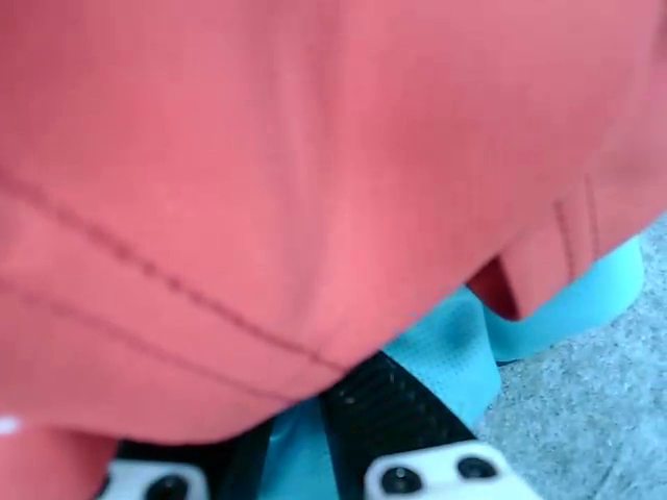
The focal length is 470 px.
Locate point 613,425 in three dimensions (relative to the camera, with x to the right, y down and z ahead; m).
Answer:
(0.107, 0.066, 0.173)

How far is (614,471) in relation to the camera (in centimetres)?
17.1

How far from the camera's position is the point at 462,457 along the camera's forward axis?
0.08 metres

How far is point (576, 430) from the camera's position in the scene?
0.572 feet

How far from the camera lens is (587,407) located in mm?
174

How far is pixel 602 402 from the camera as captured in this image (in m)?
0.17

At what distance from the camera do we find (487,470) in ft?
0.25

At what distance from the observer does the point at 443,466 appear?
0.07 meters

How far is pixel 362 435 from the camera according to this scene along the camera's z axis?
0.09 metres

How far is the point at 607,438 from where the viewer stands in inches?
6.84

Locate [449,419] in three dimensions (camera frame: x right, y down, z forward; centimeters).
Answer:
(2.4, 3.3, 8.8)
